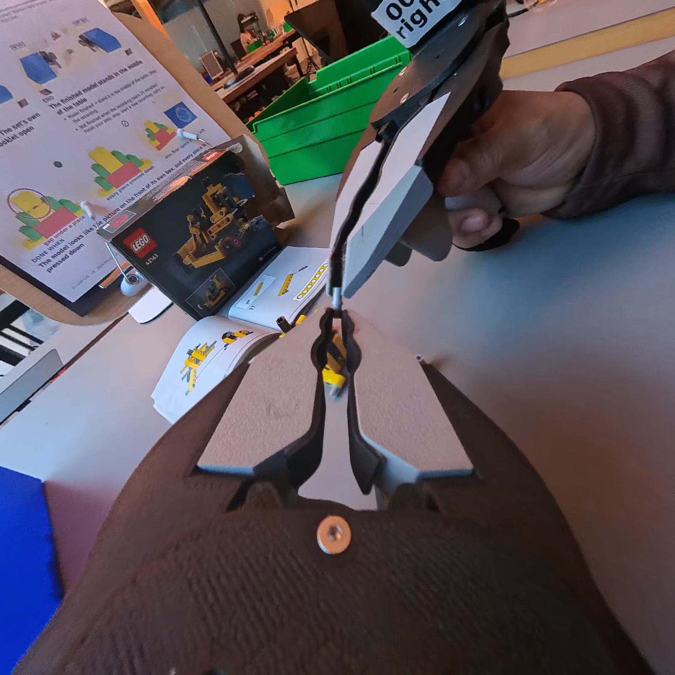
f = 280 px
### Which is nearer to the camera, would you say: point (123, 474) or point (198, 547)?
point (198, 547)

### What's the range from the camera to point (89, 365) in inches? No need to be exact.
15

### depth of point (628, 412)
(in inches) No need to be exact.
5

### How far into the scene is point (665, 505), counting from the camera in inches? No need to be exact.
4

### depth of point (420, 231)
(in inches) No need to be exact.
6

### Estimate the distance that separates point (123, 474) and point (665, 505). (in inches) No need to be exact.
13

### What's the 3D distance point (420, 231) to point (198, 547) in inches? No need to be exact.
6

